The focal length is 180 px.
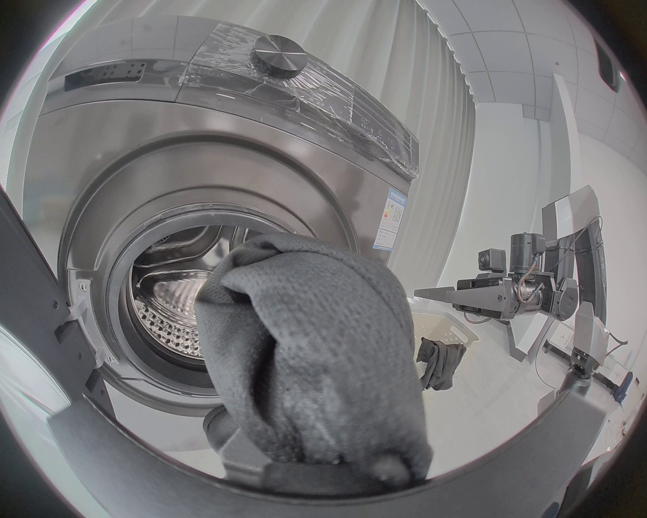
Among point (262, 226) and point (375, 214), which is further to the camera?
point (375, 214)

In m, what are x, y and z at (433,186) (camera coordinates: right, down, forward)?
(0.876, -0.574, 1.190)

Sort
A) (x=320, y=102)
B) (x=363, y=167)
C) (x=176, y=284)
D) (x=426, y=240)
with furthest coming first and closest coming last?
(x=426, y=240)
(x=176, y=284)
(x=363, y=167)
(x=320, y=102)

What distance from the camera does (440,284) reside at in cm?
214.8

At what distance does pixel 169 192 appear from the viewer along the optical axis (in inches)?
5.06

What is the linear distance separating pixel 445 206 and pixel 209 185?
191.6 centimetres

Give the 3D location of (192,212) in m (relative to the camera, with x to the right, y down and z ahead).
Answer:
(-0.129, -0.046, 0.146)

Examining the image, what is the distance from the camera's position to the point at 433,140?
992 millimetres

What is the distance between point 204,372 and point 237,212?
1.003 ft

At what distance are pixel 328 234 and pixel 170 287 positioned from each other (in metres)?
0.487

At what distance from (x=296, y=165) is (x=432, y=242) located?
1.732m

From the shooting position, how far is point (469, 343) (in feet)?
1.875

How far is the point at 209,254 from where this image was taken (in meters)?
0.420

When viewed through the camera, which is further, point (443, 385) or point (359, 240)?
point (443, 385)

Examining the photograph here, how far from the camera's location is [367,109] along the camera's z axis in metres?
0.196

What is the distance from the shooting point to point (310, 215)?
221 millimetres

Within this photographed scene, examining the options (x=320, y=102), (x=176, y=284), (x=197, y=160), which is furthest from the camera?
(x=176, y=284)

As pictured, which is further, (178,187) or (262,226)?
(262,226)

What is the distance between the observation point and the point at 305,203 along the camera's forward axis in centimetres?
21.0

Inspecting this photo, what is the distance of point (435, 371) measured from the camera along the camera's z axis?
413mm

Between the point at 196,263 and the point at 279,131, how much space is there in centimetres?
42.2

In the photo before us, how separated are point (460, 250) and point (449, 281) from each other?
1.466 ft

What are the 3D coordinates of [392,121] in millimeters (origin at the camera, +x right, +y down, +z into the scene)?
(115, -226, 231)
